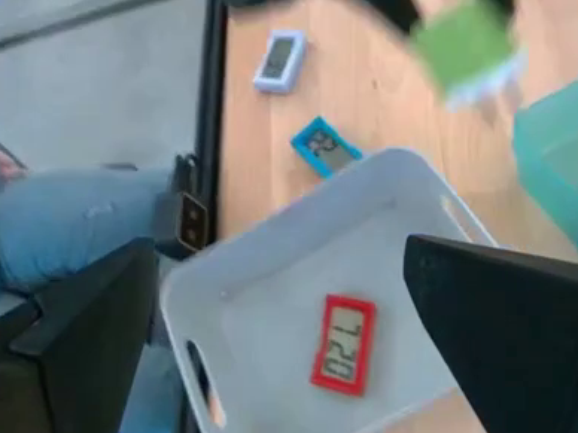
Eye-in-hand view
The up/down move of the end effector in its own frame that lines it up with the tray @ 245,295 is 7 in down.
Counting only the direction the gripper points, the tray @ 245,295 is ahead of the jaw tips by 9 in.
